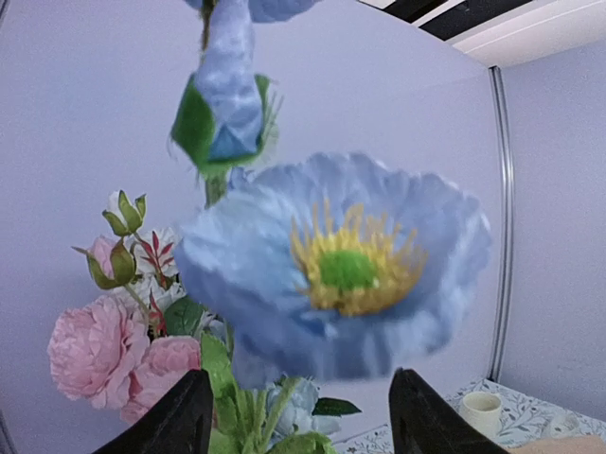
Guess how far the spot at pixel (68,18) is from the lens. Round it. approx. 35 cm
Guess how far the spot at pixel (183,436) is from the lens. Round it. approx. 7 cm
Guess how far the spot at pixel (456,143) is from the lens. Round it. approx. 71 cm
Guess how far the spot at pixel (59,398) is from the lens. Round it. approx. 36 cm
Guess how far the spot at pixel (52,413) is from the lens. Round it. approx. 35 cm
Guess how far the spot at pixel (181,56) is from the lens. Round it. approx. 44 cm
